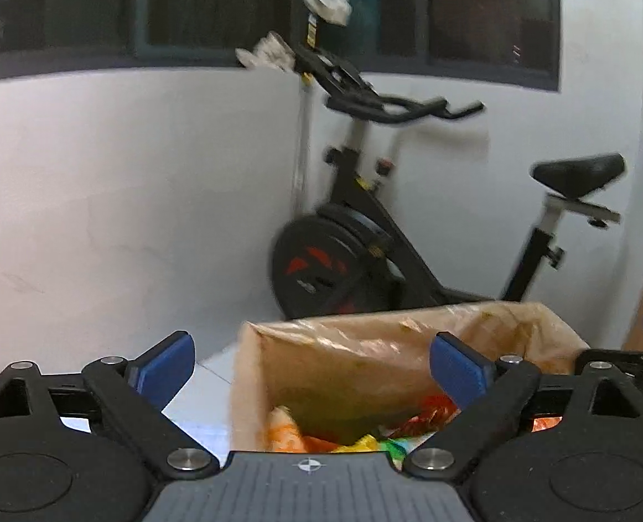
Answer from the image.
<question>Where along the depth axis is the spot at pixel column 108, row 108, counting from the camera in millimetres? Just the number.</question>
<answer>890</answer>
<question>Where along the depth axis is the spot at pixel column 431, row 411, counting from the camera in millimetres? Just the number.</question>
<answer>390</answer>
<question>Where along the depth axis is the spot at pixel column 537, row 24, counting from the camera in millimetres? Just the number.</question>
<answer>1016</answer>
<question>Where along the depth axis is the spot at pixel column 323, row 149, counting from the camera in millimetres? Just the number.</question>
<answer>1529</answer>
<question>Where along the depth axis is the spot at pixel column 632, row 178, counting from the camera in millimetres? Just the number.</question>
<answer>911</answer>
<question>Where along the depth axis is the spot at pixel column 529, row 337, counting from the camera in millimetres? Just the number.</question>
<answer>378</answer>
<question>I need to know if the spot at pixel column 537, row 313 is closer than 300 mm to the camera.</question>
<answer>No.</answer>
